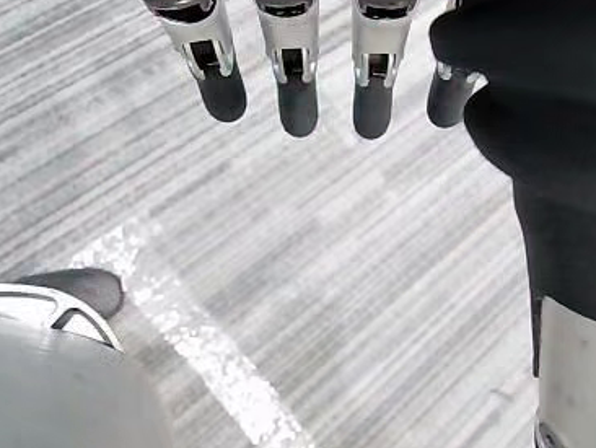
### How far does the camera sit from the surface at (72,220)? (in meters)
Looking through the camera, the surface at (72,220) is about 0.597 metres away.

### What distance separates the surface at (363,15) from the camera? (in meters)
The scene depth at the surface at (363,15) is 0.150 metres.

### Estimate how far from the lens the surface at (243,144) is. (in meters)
Relative to the camera, the surface at (243,144) sits at a depth of 0.587 metres.

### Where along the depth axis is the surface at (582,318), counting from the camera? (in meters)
The range from the camera to the surface at (582,318) is 0.066 metres.

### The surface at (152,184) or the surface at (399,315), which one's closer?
In this photo, of the surface at (399,315) and the surface at (152,184), the one closer to the camera is the surface at (152,184).

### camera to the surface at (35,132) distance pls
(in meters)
From the lens, the surface at (35,132) is about 0.595 metres away.

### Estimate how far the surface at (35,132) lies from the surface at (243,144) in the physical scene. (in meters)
Measured point to point, the surface at (243,144) and the surface at (35,132) are 0.231 metres apart.

